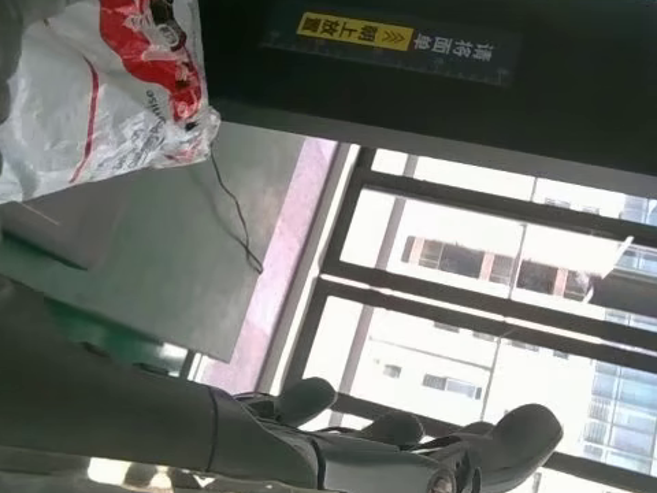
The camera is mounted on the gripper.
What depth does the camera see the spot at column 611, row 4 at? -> about 17.3 inches
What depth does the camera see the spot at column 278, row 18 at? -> about 19.8 inches
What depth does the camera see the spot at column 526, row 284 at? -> about 106.9 inches
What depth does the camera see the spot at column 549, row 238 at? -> about 109.5 inches
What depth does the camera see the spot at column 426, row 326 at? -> about 107.4 inches
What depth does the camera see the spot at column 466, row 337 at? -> about 104.8 inches
